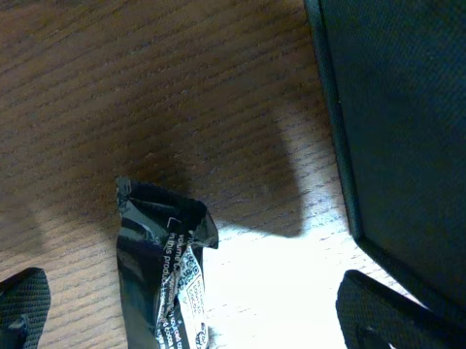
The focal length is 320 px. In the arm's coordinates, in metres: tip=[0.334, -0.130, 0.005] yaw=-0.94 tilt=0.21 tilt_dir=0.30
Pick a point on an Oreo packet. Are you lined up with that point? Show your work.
Oreo packet: at (167, 231)
Going straight down, the gripper lands at: (188, 286)
Gap right in the image ~ -0.005 m
Gap up in the image ~ 0.021 m
Image right, in the arm's axes = (cos(yaw), sin(yaw)) = (cos(-0.94), sin(-0.94)) = (0.590, -0.808)
Image up, in the arm's axes = (-sin(yaw), cos(yaw)) = (0.808, 0.590)
Move = gap right * image right + gap up * image up = -0.005 * (0.590, -0.808) + 0.021 * (0.808, 0.590) = (0.014, 0.016) m
Goal = tip + move = (0.334, -0.130) + (0.014, 0.016) = (0.348, -0.114) m
Distance to move = sqrt(0.014**2 + 0.016**2) = 0.021 m
Lined up (within 0.02 m)? 0.021 >= 0.02, so no
